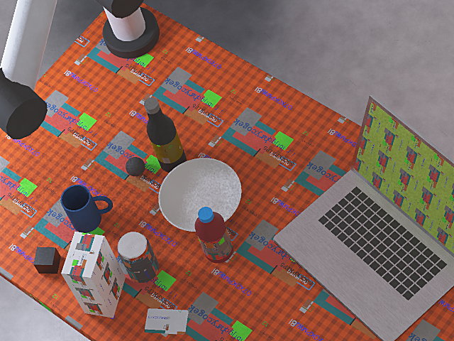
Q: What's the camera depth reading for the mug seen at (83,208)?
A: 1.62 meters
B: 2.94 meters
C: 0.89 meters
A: B
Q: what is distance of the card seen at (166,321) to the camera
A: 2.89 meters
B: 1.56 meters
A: A
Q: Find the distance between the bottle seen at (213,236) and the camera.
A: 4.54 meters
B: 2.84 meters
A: B
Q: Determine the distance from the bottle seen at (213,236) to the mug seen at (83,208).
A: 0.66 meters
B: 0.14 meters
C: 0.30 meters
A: C
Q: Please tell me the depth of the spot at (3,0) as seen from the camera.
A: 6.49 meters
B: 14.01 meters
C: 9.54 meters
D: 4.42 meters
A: D
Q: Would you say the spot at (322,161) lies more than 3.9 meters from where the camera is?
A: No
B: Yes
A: A
